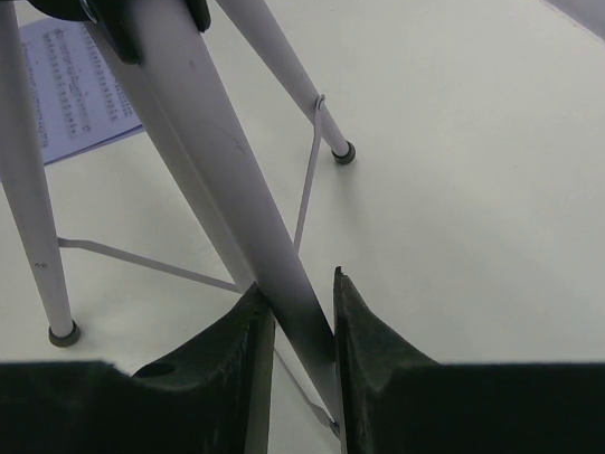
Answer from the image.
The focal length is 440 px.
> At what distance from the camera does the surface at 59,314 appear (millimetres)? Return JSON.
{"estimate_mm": 275}
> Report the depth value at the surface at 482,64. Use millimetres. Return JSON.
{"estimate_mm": 439}
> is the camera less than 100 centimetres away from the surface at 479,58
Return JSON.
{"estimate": true}
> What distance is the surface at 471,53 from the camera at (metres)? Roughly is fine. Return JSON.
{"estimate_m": 0.45}
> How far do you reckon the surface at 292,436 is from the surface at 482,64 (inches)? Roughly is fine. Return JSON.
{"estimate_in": 15}
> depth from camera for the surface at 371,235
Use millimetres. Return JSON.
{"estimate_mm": 358}
